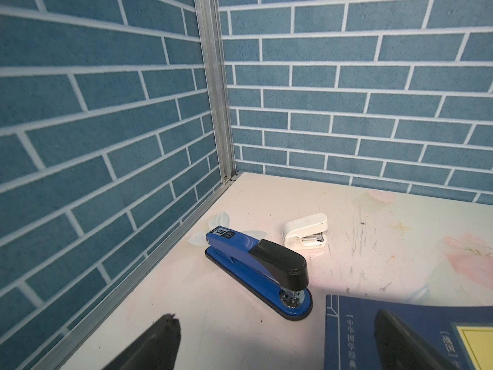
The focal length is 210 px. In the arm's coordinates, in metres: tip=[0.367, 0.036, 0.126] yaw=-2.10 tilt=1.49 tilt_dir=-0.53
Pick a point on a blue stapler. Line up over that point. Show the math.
Blue stapler: pixel (265, 266)
Where the gripper would land: below the image
Gap right in the image ≈ -0.010 m
Gap up in the image ≈ 0.093 m
Image right, in the arm's axes = (cos(yaw), sin(yaw)) = (cos(-2.10), sin(-2.10)) = (-0.505, -0.863)
Image up, in the arm's axes = (-sin(yaw), cos(yaw)) = (0.863, -0.505)
Move = gap right * image right + gap up * image up = -0.010 * (-0.505, -0.863) + 0.093 * (0.863, -0.505) = (0.085, -0.038) m
Target = tip + move = (0.367, 0.036) + (0.085, -0.038) = (0.452, -0.002) m
Length of the move = sqrt(0.085^2 + (-0.038)^2) = 0.093 m
Lined up already (within 0.02 m)? 0.093 >= 0.02, so no
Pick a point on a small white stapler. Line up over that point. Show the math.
Small white stapler: pixel (304, 230)
Where the gripper would land: below the image
Gap right in the image ≈ 0.039 m
Gap up in the image ≈ 0.164 m
Image right, in the arm's axes = (cos(yaw), sin(yaw)) = (cos(-2.10), sin(-2.10)) = (-0.505, -0.863)
Image up, in the arm's axes = (-sin(yaw), cos(yaw)) = (0.863, -0.505)
Move = gap right * image right + gap up * image up = 0.039 * (-0.505, -0.863) + 0.164 * (0.863, -0.505) = (0.122, -0.116) m
Target = tip + move = (0.367, 0.036) + (0.122, -0.116) = (0.489, -0.080) m
Length of the move = sqrt(0.122^2 + (-0.116)^2) = 0.168 m
Lined up already (within 0.02 m)? 0.168 >= 0.02, so no
